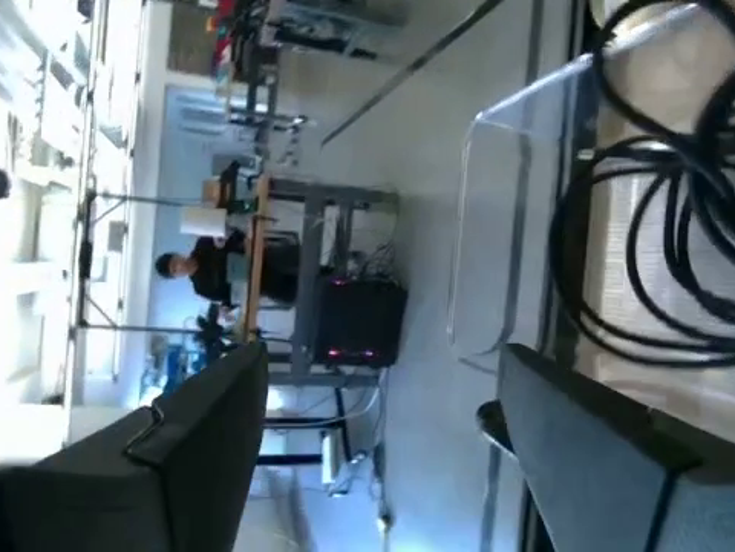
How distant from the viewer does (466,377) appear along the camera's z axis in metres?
2.210

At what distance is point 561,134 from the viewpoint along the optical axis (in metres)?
0.369

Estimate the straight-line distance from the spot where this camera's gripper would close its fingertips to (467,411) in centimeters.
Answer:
218.2

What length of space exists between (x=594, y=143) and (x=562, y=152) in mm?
22

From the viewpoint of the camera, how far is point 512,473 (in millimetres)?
1837

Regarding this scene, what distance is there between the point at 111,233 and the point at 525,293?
13.595ft

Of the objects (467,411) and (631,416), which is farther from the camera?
(467,411)

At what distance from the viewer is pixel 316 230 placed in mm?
3048

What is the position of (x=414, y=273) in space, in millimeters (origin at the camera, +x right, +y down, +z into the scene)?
(259, -12, 2811)

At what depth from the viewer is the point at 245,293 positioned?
305.2cm

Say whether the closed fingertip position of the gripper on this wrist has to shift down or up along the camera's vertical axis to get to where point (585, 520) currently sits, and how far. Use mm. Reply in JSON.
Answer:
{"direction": "down", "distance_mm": 18}

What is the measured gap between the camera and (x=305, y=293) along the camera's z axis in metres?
2.874

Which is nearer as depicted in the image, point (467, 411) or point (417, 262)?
point (467, 411)

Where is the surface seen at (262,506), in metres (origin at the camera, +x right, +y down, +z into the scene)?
(-0.881, 1.928, 4.081)

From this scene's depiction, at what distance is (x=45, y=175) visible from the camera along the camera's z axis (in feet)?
13.173

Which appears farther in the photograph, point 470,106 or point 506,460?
point 470,106

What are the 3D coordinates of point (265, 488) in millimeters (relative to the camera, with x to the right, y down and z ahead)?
(-858, 1780, 4100)

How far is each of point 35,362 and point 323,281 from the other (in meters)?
3.047

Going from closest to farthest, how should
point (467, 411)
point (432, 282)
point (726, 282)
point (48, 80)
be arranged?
point (726, 282)
point (467, 411)
point (432, 282)
point (48, 80)

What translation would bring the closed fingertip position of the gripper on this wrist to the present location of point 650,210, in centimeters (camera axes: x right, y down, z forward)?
(16.8, -6.0, 20.1)

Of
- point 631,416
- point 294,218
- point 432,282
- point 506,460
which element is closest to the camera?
point 631,416

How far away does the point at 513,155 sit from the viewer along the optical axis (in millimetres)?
338

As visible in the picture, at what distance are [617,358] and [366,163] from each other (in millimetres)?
3520

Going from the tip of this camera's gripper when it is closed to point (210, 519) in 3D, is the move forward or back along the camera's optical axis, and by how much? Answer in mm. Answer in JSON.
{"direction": "back", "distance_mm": 42}

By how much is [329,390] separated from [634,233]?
3.299 m

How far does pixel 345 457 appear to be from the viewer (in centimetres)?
345.5

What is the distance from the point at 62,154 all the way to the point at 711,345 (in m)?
4.773
